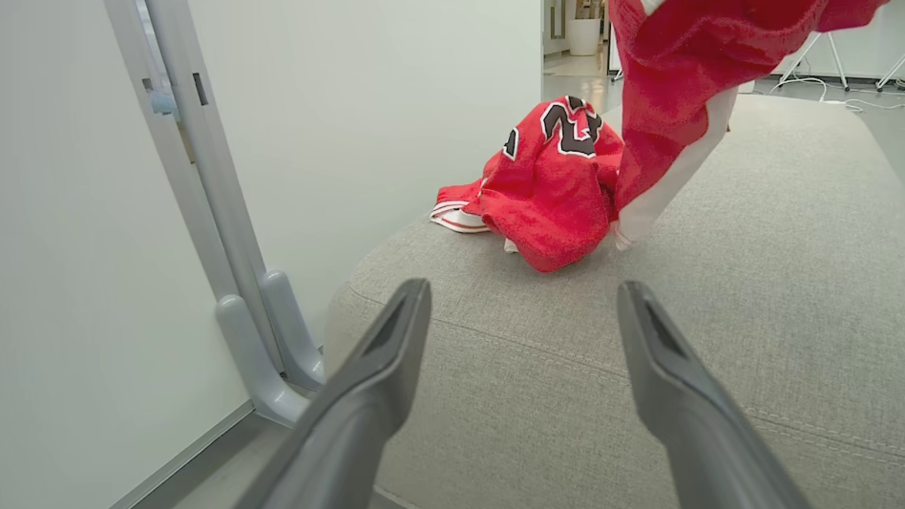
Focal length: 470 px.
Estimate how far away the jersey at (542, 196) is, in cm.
36.7
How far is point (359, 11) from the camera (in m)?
0.69
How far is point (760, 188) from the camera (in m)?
0.50
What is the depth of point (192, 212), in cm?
53.1
